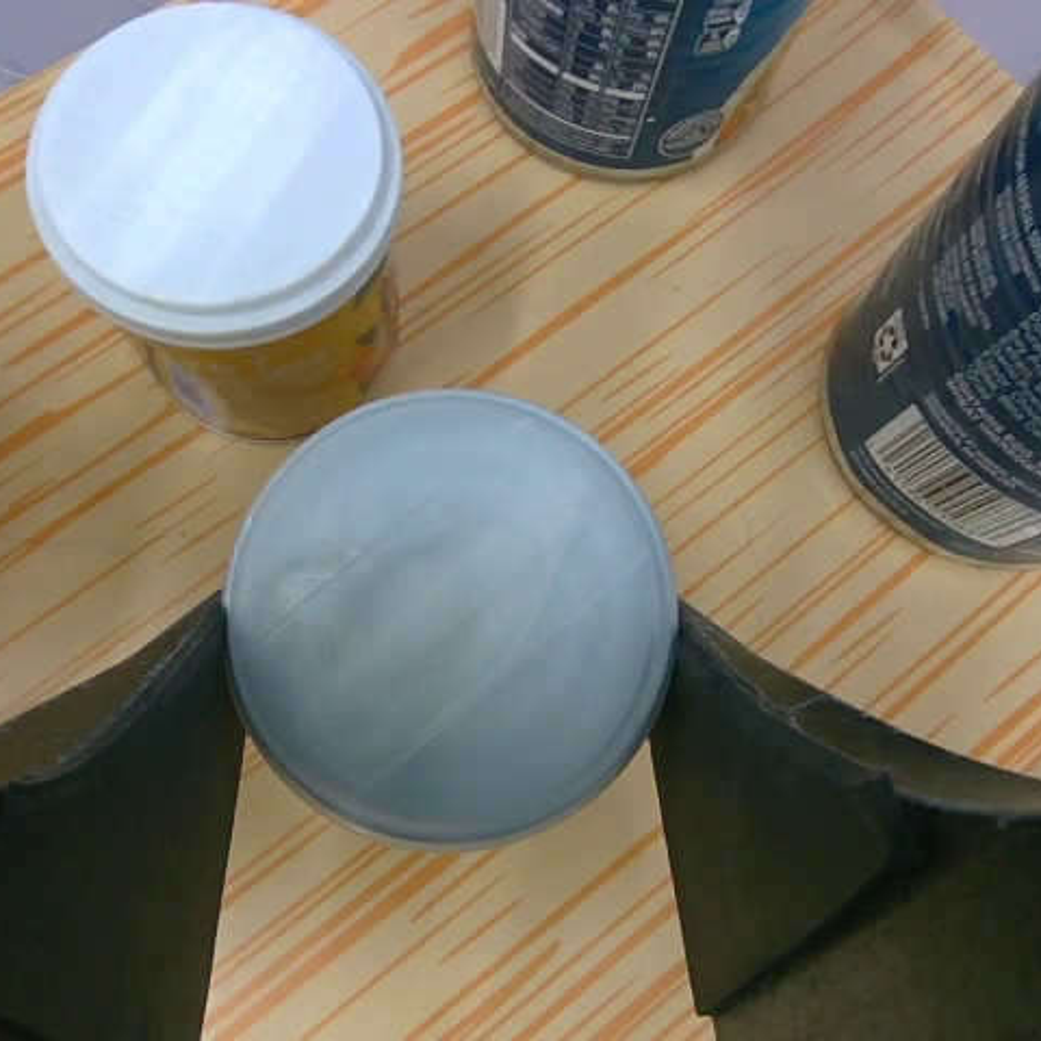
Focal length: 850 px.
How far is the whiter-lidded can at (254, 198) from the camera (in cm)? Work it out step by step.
Physical size: about 6.3 cm
Edges: (116, 320), (379, 90)
Size in the image = sqrt((379 - 116)^2 + (320 - 90)^2) = 349 px
Depth = focal length * physical size / size in the image = 850 * 6.3 / 349 = 15.3 cm
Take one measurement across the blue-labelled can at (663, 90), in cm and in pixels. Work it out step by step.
Physical size: about 7.0 cm
Edges: (486, 90), (762, 90)
Size in the image = 762 - 486 = 276 px
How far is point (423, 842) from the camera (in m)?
0.120
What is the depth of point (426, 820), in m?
0.119
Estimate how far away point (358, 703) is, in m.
0.121
